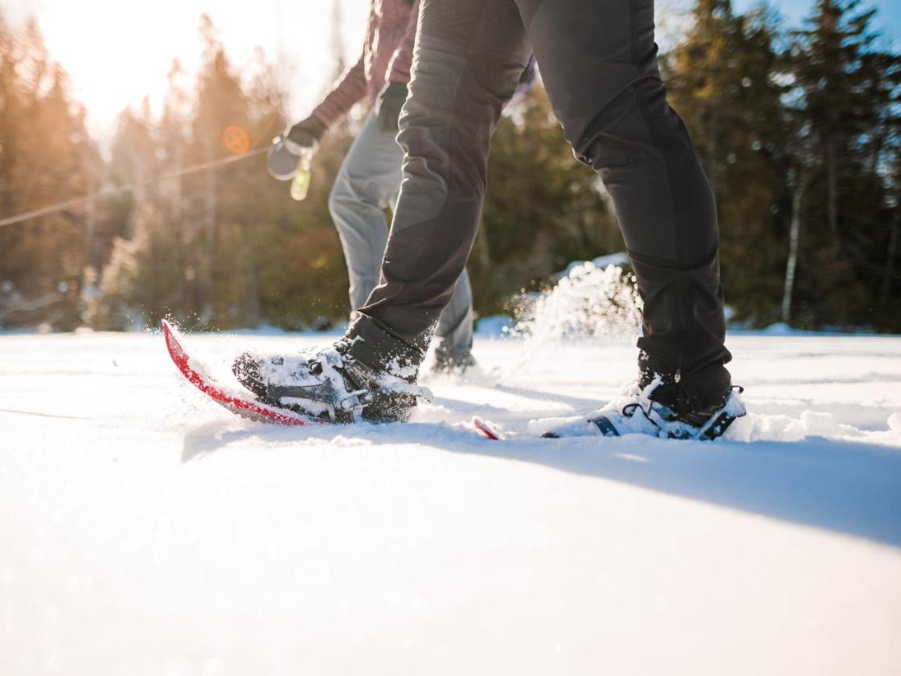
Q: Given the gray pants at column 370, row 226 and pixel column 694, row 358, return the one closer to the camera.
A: pixel column 694, row 358
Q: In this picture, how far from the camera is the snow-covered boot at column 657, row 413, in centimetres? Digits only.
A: 107.0
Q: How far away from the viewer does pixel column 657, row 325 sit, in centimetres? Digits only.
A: 107.6
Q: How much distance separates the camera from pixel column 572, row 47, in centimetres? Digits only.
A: 106.7
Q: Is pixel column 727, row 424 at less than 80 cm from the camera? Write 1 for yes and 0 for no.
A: 0
